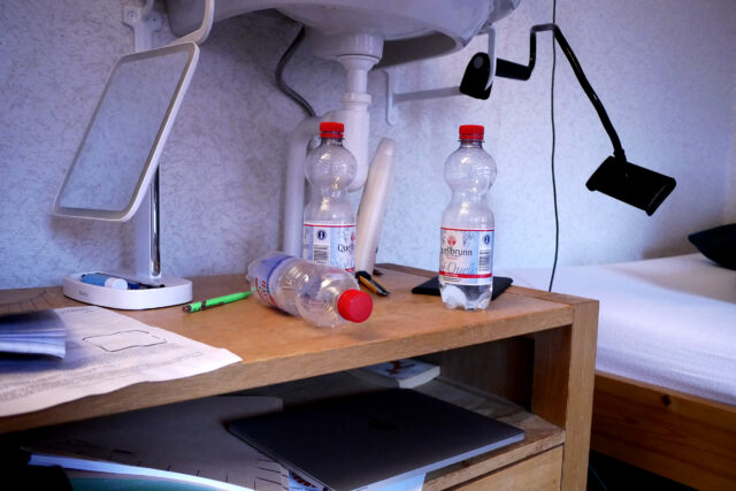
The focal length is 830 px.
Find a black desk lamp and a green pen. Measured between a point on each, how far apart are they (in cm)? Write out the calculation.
Black desk lamp: at (612, 167), depth ~ 139.8 cm
Green pen: at (215, 301), depth ~ 98.8 cm
Offset in the image plane ~ 62.4 cm
Depth offset = 139.8 - 98.8 = 41.0 cm
Distance = sqrt(offset in the image plane**2 + depth offset**2) = sqrt(62.4**2 + 41.0**2) = 74.7 cm
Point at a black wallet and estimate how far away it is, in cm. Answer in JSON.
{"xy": [435, 286], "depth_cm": 111.7}
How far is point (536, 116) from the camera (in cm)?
180.3
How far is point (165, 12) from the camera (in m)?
1.170
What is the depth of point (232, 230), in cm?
128.5
